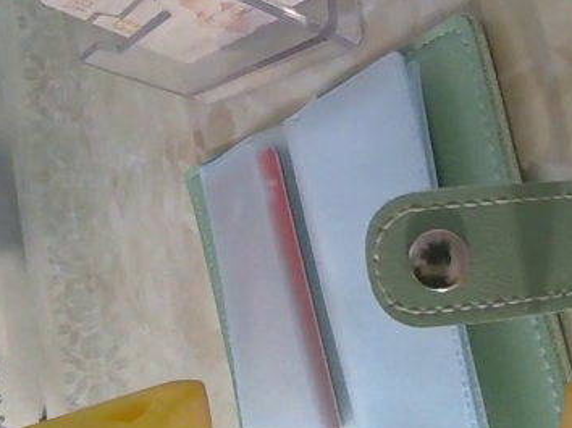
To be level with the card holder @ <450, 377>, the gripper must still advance 1.4 in.
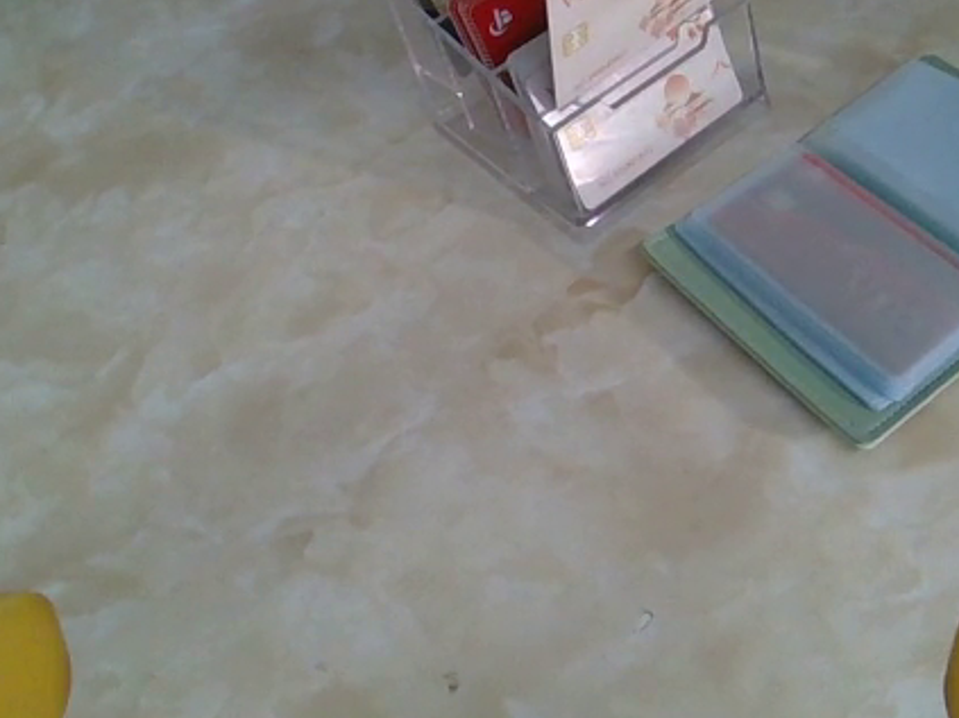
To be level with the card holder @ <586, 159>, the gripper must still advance 9.8 in.
